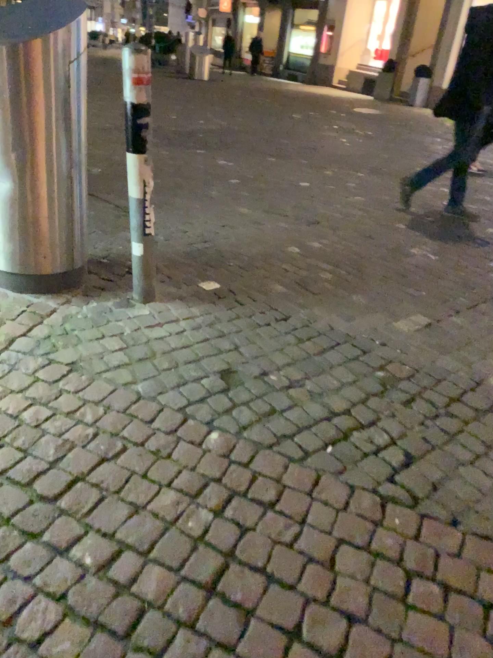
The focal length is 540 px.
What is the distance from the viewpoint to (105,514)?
5.05 ft

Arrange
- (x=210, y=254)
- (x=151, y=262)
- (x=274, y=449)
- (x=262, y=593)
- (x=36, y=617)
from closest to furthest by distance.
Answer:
(x=36, y=617) → (x=262, y=593) → (x=274, y=449) → (x=151, y=262) → (x=210, y=254)

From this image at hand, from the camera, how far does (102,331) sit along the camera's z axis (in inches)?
94.8

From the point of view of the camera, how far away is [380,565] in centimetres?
149

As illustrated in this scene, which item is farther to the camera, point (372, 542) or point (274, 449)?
point (274, 449)

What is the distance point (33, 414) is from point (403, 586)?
130 centimetres

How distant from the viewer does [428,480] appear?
5.93 ft

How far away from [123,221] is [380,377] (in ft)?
7.59

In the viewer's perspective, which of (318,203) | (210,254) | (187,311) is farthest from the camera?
(318,203)

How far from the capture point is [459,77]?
4.09 meters

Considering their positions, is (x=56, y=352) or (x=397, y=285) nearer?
(x=56, y=352)

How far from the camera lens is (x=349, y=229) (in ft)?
13.5

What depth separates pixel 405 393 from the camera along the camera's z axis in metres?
2.25

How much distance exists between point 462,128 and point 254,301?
251 cm

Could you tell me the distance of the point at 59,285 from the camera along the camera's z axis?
8.95ft

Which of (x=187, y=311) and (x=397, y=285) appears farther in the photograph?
(x=397, y=285)

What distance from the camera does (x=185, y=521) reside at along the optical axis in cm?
154

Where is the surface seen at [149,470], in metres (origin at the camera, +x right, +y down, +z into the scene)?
(-0.30, 0.47, 1.70)

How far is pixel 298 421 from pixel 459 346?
1082 millimetres

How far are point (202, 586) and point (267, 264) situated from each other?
7.34 feet

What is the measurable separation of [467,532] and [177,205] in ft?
10.8

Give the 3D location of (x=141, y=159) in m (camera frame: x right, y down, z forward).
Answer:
(-0.46, -0.71, 2.37)

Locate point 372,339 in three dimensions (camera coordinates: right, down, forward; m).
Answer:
(0.61, 0.08, 2.62)
